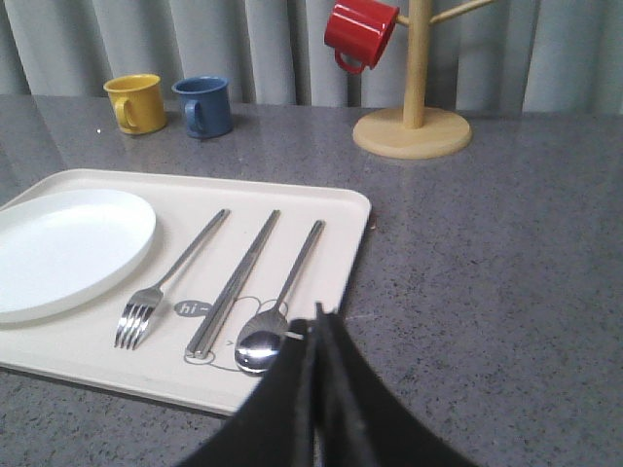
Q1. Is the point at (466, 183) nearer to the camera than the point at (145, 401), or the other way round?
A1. point at (145, 401)

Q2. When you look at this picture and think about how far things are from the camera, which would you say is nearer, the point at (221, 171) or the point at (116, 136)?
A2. point at (221, 171)

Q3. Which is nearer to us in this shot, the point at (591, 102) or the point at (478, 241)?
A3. point at (478, 241)

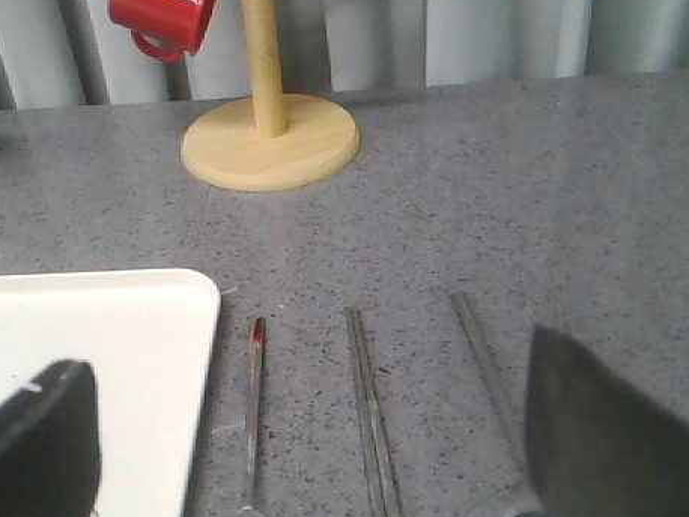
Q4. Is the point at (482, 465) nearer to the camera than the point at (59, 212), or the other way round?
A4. point at (482, 465)

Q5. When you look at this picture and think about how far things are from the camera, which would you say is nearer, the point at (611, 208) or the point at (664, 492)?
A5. point at (664, 492)

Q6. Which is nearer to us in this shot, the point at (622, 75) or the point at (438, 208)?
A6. point at (438, 208)

